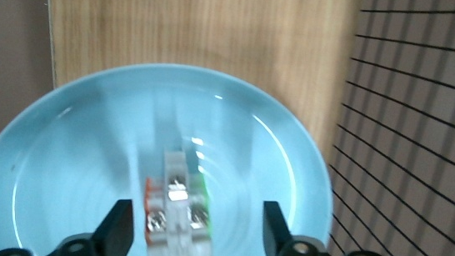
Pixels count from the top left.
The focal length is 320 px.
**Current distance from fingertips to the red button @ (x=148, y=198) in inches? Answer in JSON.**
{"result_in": 1.2}

